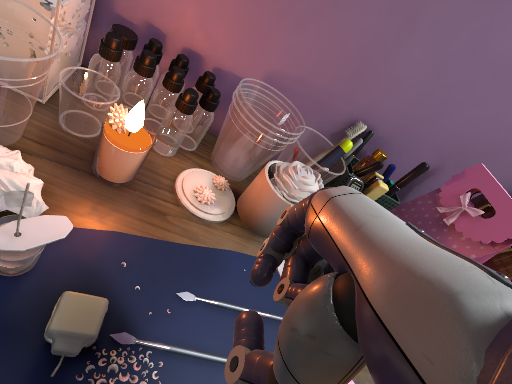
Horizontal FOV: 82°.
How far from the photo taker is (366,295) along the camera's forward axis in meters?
0.082

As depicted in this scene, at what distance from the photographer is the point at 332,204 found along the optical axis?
122 millimetres

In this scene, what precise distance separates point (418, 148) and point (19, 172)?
499mm

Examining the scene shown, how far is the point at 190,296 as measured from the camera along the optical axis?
0.866 ft

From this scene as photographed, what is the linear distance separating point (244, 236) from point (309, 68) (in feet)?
0.756

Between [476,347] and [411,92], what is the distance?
415mm

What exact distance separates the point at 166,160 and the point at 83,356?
0.217m

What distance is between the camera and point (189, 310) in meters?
0.258

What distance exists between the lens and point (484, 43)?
0.356m

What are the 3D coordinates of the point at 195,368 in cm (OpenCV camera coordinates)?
(-4.8, 13.9, 23.2)

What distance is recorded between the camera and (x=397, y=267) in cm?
8.0

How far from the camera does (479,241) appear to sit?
1.272ft

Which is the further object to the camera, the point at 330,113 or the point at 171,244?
the point at 330,113

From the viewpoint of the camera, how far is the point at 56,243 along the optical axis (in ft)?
0.762

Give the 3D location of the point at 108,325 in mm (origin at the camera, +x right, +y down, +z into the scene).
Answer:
(-108, 98, 218)

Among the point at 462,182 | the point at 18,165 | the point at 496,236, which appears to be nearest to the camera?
the point at 18,165

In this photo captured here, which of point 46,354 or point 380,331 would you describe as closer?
point 380,331

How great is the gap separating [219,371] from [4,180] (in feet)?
0.719

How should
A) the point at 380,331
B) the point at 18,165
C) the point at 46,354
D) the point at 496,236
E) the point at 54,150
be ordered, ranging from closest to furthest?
the point at 380,331
the point at 46,354
the point at 18,165
the point at 54,150
the point at 496,236

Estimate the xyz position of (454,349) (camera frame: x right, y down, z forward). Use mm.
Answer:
(41, 33, 61)

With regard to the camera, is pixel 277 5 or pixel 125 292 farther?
pixel 277 5

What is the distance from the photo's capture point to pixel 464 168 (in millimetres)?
488

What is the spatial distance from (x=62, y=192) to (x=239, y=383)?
22.5 cm
